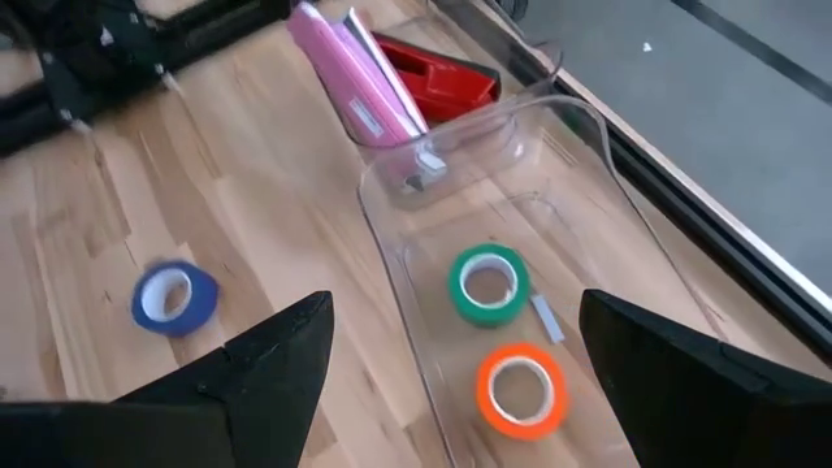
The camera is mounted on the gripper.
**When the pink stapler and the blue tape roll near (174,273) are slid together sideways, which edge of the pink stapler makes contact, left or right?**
Left

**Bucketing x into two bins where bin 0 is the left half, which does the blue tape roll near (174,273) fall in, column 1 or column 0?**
Column 0

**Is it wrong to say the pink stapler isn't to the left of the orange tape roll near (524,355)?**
Yes

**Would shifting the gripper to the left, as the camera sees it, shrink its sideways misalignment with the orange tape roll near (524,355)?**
No

